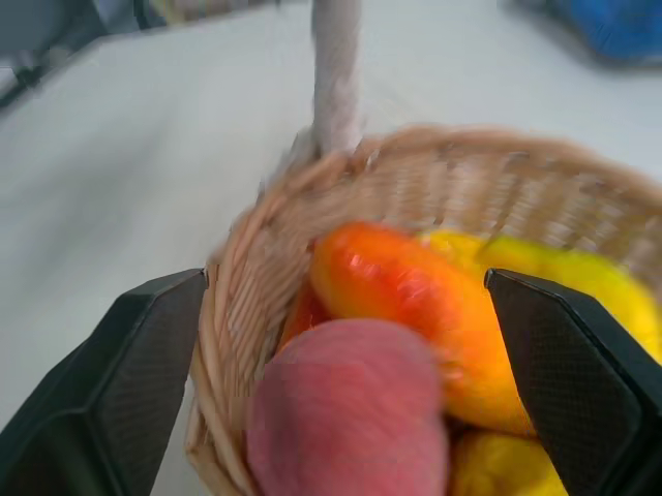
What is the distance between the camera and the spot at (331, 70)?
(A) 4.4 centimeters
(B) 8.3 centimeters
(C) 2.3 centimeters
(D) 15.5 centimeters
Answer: (D)
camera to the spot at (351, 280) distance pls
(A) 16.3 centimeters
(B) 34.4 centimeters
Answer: (A)
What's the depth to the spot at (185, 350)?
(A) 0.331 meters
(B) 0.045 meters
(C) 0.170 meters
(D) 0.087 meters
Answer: (D)
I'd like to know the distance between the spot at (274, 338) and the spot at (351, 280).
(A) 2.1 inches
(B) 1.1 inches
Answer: (A)
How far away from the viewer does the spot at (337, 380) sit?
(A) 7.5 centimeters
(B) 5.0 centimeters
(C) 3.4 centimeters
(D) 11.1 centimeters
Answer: (D)
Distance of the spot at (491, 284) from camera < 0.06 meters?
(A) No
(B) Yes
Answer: (A)
